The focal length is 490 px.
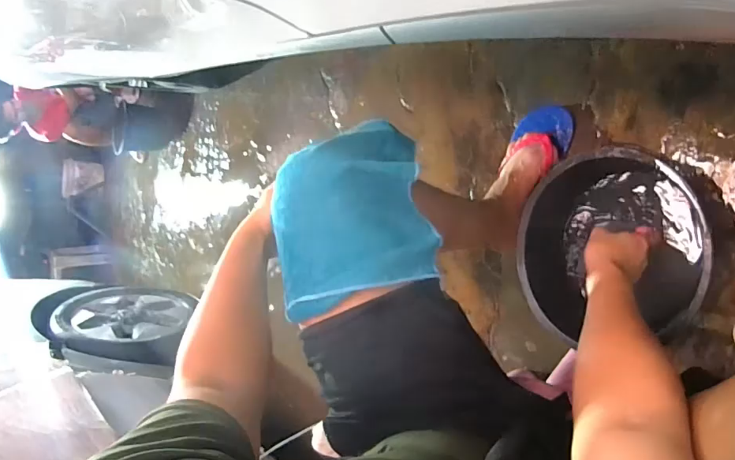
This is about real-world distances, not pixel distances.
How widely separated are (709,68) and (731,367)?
477 millimetres

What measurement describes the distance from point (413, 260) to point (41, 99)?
212.9cm

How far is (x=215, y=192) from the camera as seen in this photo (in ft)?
5.707

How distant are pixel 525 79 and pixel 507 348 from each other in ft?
1.697

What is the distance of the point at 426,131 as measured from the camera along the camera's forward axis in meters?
1.026

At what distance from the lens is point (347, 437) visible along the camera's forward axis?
530mm

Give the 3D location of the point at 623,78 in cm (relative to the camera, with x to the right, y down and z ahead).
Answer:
(42.5, -25.0, 70.1)

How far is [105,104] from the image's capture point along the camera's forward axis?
200.9 centimetres

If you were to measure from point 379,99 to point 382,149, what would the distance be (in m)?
0.558

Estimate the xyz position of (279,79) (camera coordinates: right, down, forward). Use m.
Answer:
(-0.271, -0.456, 1.420)

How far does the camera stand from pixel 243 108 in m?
1.608

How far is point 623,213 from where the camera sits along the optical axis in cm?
64.4

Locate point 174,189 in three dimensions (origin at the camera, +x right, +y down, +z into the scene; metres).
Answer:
(-0.854, -0.170, 2.032)

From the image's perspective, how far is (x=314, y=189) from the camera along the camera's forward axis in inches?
20.07

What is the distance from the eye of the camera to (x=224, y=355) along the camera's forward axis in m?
0.439

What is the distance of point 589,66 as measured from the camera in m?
0.744

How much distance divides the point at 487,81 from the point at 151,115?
165.5cm

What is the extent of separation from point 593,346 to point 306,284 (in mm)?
299
